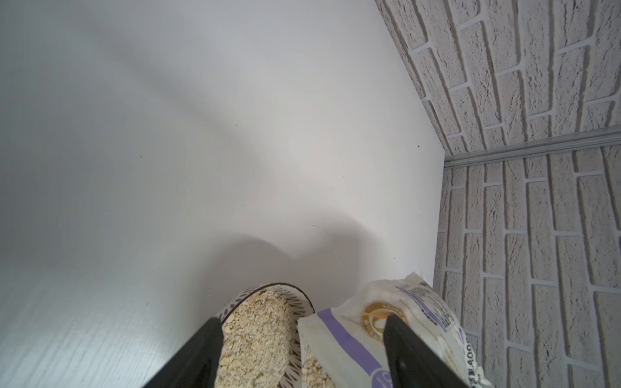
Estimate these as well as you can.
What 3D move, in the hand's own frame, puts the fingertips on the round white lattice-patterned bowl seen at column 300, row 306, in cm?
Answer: Left: 0.5 cm, then down: 9.5 cm, then forward: 8.2 cm
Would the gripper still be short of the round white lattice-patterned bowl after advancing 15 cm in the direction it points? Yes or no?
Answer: No
